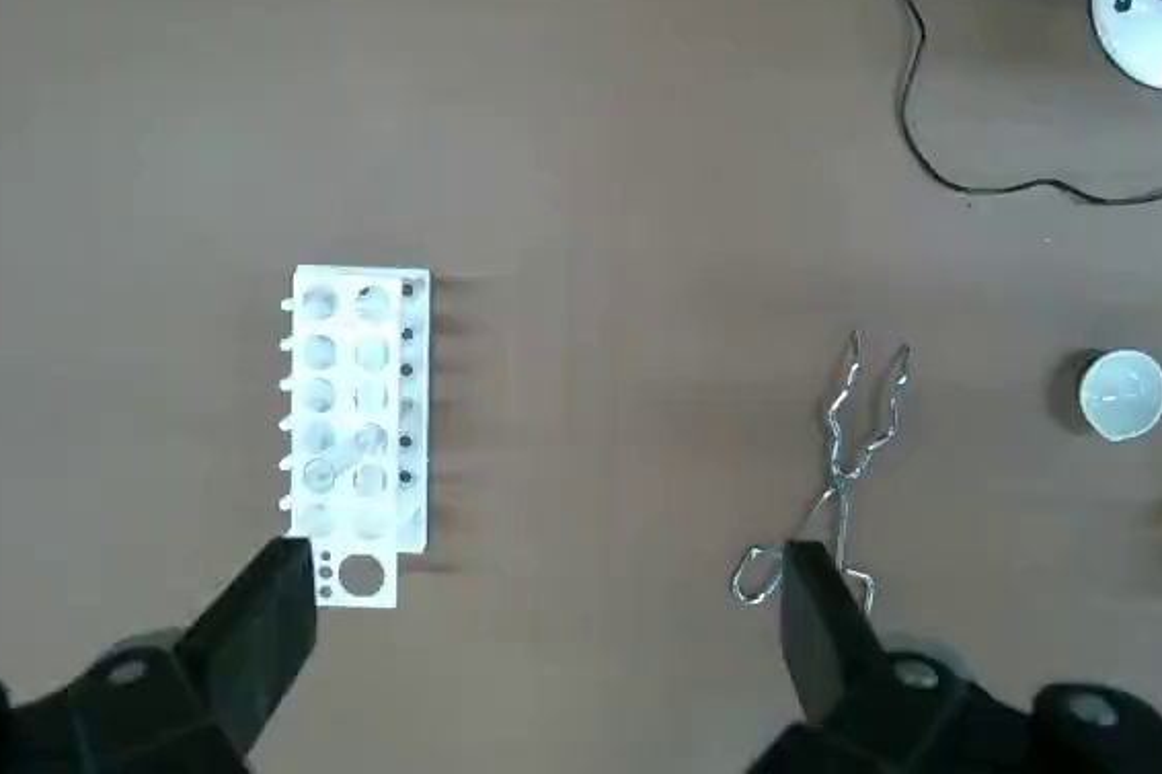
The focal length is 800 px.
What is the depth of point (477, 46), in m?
0.59
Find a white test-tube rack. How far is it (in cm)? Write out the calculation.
Position in the image: (356, 426)
Edge pixels: (353, 606), (357, 268)
Size in the image = √((357 - 353)² + (606 - 268)²) = 338 px
Physical size ≈ 22.5 cm
Distance = focal length · physical size / size in the image = 800 · 22.5 / 338 = 53.3 cm
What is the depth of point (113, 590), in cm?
62.7
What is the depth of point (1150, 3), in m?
0.57
